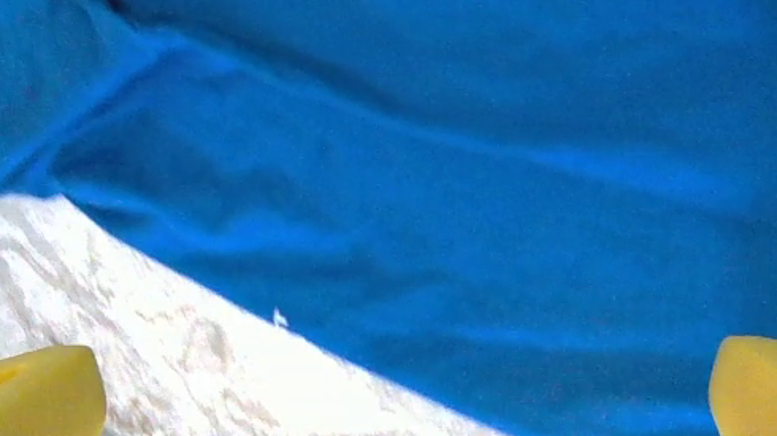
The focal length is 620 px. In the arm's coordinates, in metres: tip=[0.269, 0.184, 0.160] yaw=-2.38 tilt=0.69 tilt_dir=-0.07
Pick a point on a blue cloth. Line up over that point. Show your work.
Blue cloth: at (538, 121)
Where the gripper would land: (601, 251)
Gap right in the image ≈ -0.021 m
Gap up in the image ≈ 0.046 m
Image right, in the arm's axes = (cos(yaw), sin(yaw)) = (cos(-2.38), sin(-2.38)) = (-0.724, -0.690)
Image up, in the arm's axes = (-sin(yaw), cos(yaw)) = (0.690, -0.724)
Move = gap right × image right + gap up × image up = -0.021 × (-0.724, -0.690) + 0.046 × (0.690, -0.724) = (0.047, -0.019) m
Goal = tip + move = (0.269, 0.184) + (0.047, -0.019) = (0.316, 0.165) m
Length of the move = √(0.047² + (-0.019)²) = 0.051 m
Already lined up (within 0.02 m)? 0.051 ≥ 0.02, so no
